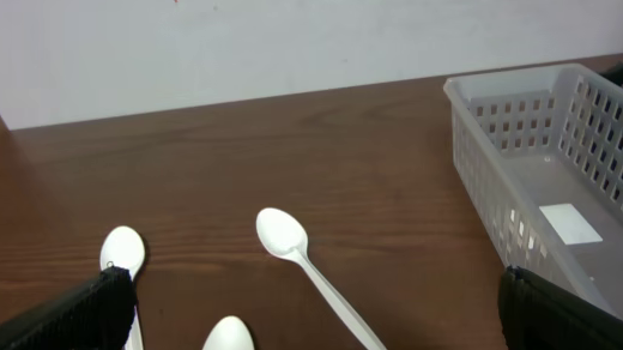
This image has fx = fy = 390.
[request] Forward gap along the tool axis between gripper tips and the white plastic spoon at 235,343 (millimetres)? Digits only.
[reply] 104
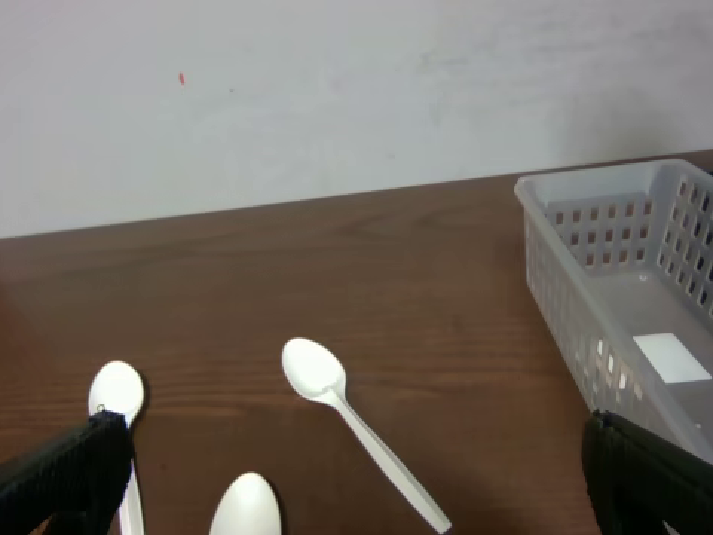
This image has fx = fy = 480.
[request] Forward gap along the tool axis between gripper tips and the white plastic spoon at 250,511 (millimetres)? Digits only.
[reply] 100
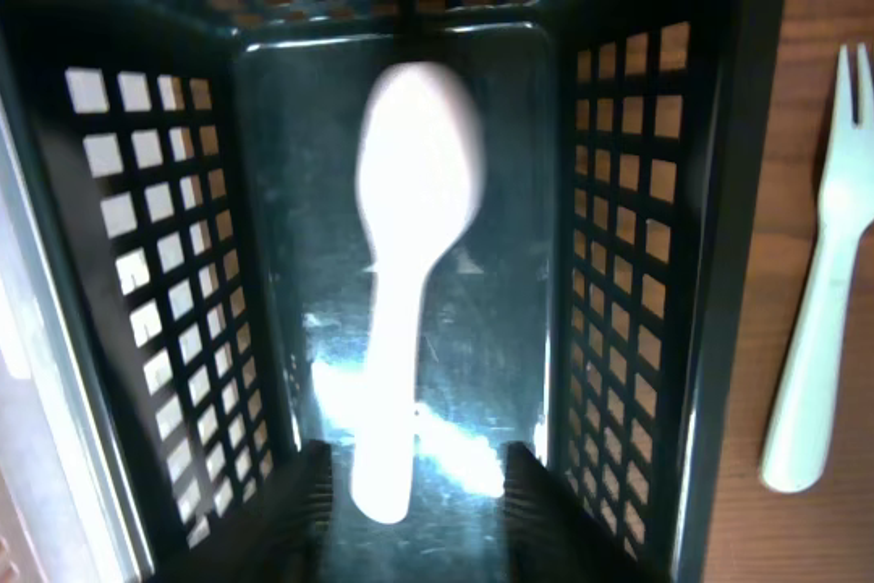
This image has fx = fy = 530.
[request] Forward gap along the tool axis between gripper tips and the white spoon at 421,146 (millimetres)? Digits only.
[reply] 70
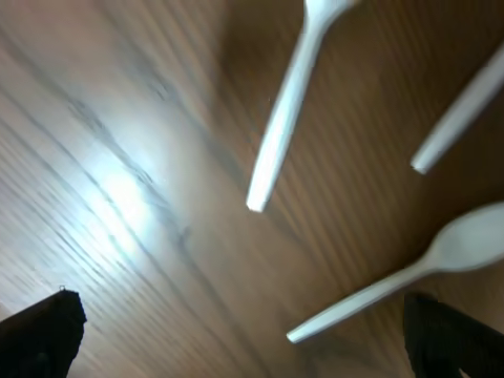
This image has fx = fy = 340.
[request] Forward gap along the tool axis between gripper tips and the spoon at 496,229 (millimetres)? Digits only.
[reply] 102
